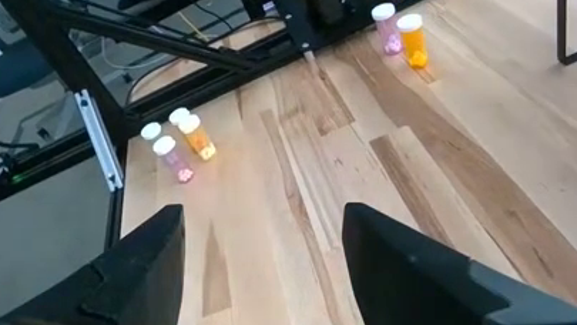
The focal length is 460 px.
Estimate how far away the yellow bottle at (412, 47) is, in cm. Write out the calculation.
Real size ≈ 6.5 cm
Opposite edges: (408, 14), (416, 68)
Size in the image = sqrt((416 - 408)^2 + (68 - 14)^2) = 55 px
Distance from the camera = focal length * real size / size in the image = 460 * 6.5 / 55 = 54.4 cm
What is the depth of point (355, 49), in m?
0.635
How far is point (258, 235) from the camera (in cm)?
47.5
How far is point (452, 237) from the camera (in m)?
0.382
